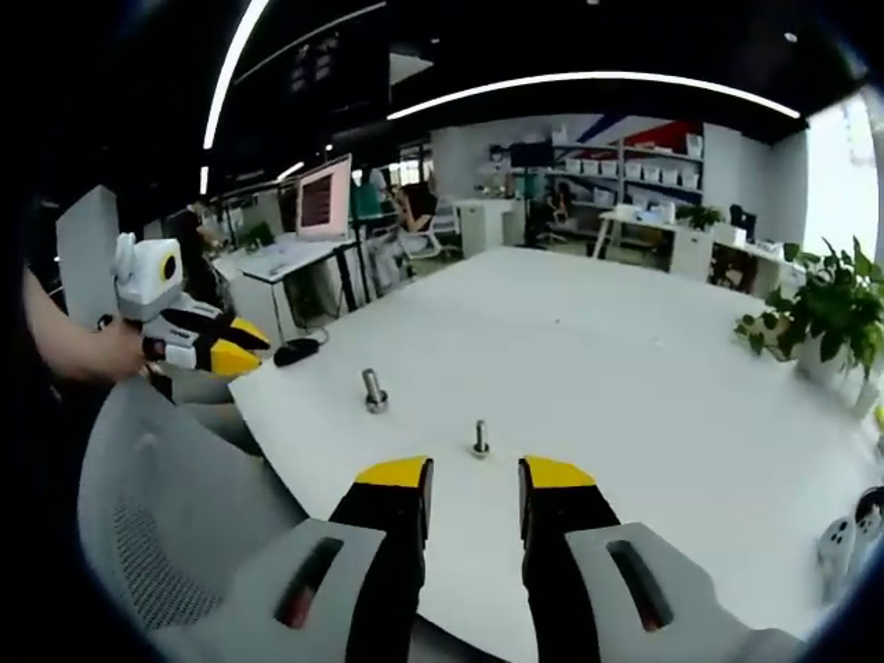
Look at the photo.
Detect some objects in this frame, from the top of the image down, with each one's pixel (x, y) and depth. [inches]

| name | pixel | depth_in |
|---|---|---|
| white storage bin | [608, 167] | 157.3 |
| white storage bin | [633, 169] | 145.8 |
| white storage bin | [651, 173] | 138.4 |
| computer monitor | [323, 192] | 29.2 |
| white storage bin | [601, 196] | 168.4 |
| white cabinet | [692, 250] | 78.6 |
| white desk | [256, 279] | 24.9 |
| black computer mouse | [290, 352] | 21.3 |
| white desk | [637, 379] | 16.9 |
| metal bolt | [376, 398] | 16.0 |
| metal bolt | [481, 446] | 12.9 |

